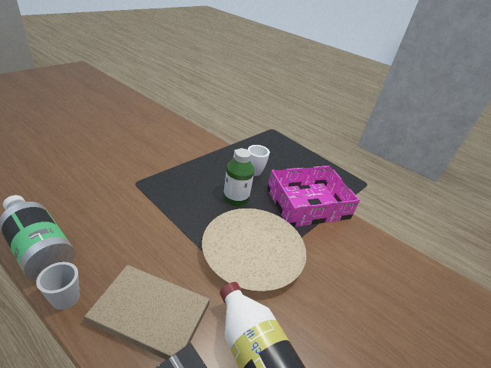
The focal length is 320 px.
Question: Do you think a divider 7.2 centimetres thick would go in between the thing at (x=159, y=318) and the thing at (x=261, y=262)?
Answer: No

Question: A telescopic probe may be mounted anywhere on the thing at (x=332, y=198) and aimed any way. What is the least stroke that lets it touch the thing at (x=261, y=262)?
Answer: 0.9 centimetres

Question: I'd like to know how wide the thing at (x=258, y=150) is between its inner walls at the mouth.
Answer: 4.2 centimetres

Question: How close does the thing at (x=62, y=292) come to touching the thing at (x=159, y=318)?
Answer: 3.0 centimetres

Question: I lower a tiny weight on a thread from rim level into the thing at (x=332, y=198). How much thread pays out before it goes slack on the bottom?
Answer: 4.9 centimetres

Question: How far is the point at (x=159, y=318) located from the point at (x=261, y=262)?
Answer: 18.9 centimetres

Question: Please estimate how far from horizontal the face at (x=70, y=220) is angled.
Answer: 0°

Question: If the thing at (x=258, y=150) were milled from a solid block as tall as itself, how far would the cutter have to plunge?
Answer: 5.7 centimetres

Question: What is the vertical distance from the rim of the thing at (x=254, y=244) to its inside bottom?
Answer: 1.7 centimetres

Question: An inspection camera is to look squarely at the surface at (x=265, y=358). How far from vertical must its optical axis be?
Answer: 23°

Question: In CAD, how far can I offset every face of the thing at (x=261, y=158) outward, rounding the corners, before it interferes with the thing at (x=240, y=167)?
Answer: 5.6 centimetres

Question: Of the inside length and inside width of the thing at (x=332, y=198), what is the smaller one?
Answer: 11.5 centimetres

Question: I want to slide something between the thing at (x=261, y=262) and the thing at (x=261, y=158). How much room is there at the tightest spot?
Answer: 12.9 centimetres

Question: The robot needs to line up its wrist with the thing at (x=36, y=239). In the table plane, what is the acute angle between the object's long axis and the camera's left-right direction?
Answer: 45°

